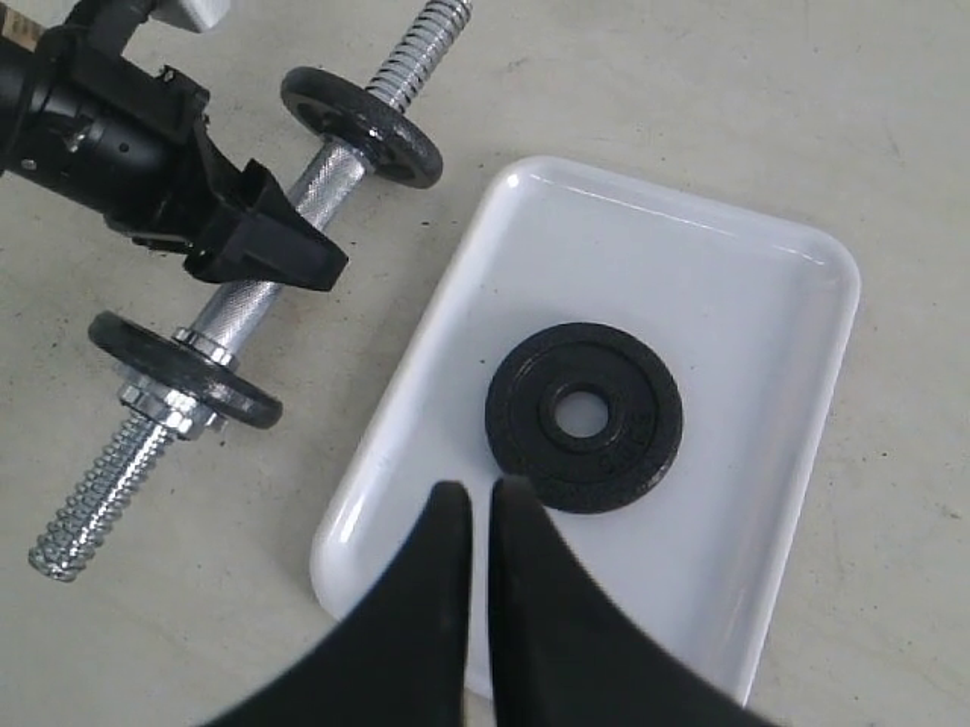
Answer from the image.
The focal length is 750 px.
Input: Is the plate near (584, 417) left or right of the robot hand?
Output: I'm going with right.
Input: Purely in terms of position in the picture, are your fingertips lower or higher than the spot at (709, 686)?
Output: In the picture, the fingertips appear higher than the spot at (709, 686).
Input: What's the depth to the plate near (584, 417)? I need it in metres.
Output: 0.366 meters, roughly.
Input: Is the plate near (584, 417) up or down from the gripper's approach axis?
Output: It's down in the gripper's frame.
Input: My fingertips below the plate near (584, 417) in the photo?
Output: Yes.
